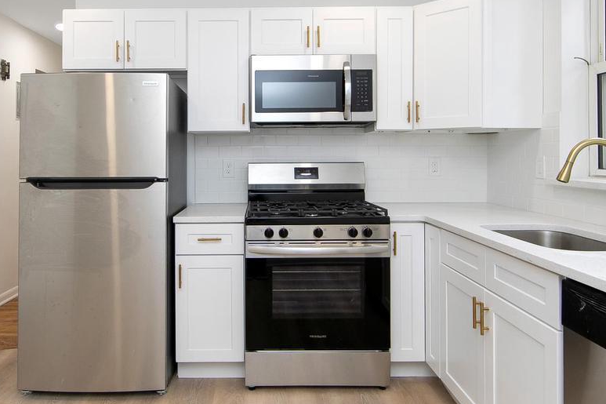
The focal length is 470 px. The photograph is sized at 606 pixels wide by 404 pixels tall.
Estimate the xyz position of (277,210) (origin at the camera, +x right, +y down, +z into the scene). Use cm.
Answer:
(-15, 4, 269)

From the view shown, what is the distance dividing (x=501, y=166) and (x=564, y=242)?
99cm

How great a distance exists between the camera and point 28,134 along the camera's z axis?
2381mm

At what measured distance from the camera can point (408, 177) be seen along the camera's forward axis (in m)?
3.28

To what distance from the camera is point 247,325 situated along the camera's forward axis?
2543mm

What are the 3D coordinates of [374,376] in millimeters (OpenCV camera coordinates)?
(374, 921, 2570)

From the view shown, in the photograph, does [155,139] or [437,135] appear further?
[437,135]

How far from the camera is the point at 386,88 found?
2872 millimetres

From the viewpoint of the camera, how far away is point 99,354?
2.46 metres

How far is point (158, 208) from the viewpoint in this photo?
2.43 meters

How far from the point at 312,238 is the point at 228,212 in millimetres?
548

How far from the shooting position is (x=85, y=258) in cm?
243

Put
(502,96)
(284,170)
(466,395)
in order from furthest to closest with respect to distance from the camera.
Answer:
(284,170)
(502,96)
(466,395)

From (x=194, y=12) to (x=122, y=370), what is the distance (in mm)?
2083

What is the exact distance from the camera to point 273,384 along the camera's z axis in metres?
2.56

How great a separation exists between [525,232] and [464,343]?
61 cm

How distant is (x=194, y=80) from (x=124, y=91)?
1.89 ft

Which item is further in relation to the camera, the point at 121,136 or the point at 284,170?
the point at 284,170

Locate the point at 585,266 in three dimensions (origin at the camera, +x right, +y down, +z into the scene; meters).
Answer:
(0.81, 0.18, 1.40)

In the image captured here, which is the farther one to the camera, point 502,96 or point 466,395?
point 502,96

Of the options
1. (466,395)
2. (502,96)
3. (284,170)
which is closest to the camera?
(466,395)

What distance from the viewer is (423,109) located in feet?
9.35

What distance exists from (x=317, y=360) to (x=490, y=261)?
3.61ft
